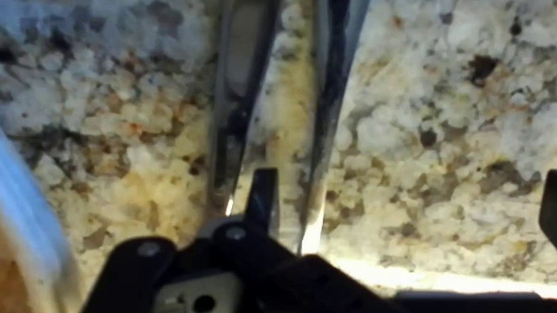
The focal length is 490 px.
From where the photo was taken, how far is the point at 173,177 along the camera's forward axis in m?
0.170

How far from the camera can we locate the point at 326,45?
148 mm

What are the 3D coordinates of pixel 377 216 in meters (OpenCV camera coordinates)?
(0.036, 0.022, 0.176)

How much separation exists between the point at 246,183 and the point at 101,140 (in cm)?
4.9

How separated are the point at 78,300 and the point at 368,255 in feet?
0.342

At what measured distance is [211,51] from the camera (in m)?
0.151

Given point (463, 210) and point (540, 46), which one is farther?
point (463, 210)

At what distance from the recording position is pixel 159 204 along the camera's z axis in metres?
0.174

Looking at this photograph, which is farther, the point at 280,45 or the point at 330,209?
the point at 330,209

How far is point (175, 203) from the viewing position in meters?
0.174

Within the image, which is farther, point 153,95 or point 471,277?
point 471,277

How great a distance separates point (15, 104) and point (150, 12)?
2.08 inches

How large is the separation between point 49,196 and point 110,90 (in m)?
0.046

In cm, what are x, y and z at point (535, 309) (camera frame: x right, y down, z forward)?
(4.9, 2.9, 8.9)

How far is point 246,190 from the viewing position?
6.75 inches

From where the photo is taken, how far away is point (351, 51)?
0.149 m

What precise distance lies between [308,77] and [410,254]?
0.080 metres

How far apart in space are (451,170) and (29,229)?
12.9 cm

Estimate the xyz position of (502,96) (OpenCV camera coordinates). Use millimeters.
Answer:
(74, -20, 155)

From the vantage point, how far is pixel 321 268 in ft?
0.311

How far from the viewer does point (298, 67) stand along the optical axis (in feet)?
0.499
